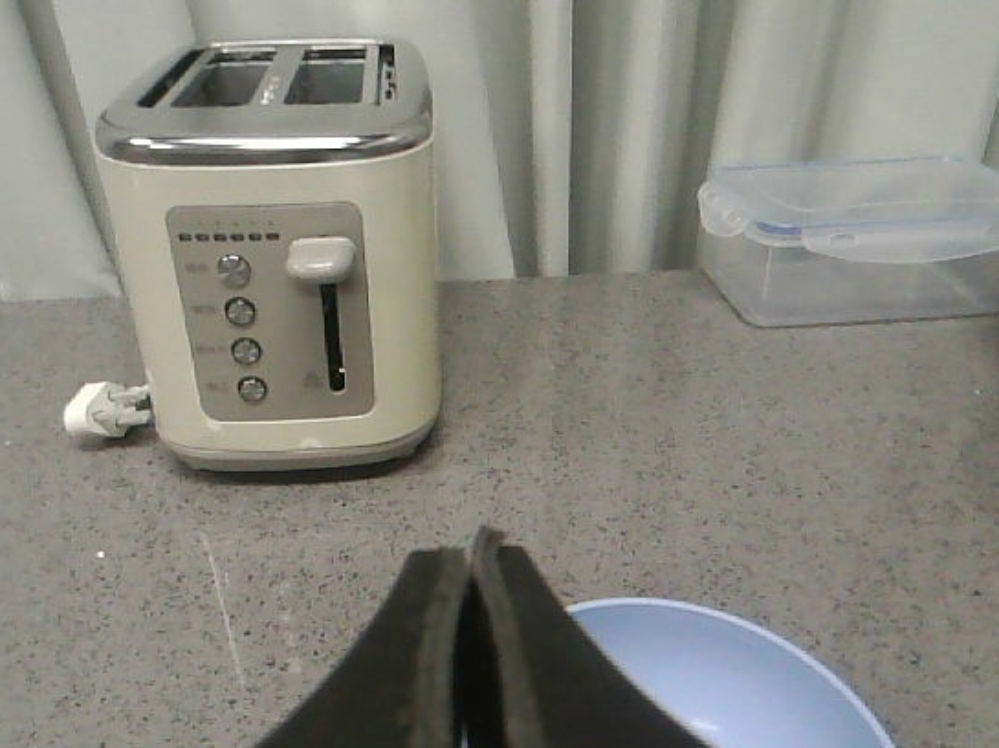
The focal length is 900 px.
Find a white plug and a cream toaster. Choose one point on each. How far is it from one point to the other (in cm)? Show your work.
White plug: at (103, 411), depth ≈ 48.9 cm
Cream toaster: at (266, 165), depth ≈ 37.4 cm
Gap across the image ≈ 15.4 cm
Depth gap = 48.9 − 37.4 = 11.5 cm
Total distance = √(gap across the image² + depth gap²) = √(15.4² + 11.5²) = 19.2 cm
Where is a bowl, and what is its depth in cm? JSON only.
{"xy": [730, 679], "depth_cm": 31.3}
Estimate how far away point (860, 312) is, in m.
0.61
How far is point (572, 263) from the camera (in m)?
0.71
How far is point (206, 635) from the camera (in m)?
0.38
